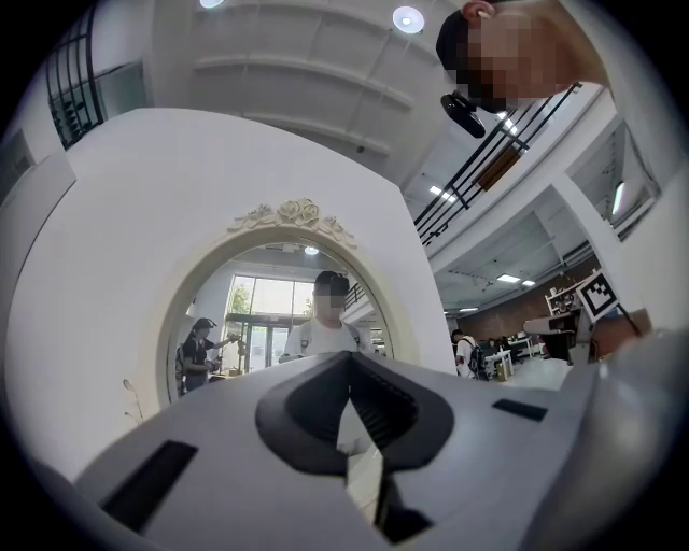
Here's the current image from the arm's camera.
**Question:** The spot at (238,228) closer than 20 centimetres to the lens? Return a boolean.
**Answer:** False

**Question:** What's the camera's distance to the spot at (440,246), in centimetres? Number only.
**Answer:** 239.6

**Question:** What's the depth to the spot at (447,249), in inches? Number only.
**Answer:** 92.2

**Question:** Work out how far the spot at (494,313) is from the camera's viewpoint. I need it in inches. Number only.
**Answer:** 181.5

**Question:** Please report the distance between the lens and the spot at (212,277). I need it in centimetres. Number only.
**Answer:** 29.2

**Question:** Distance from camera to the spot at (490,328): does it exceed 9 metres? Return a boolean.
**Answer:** False

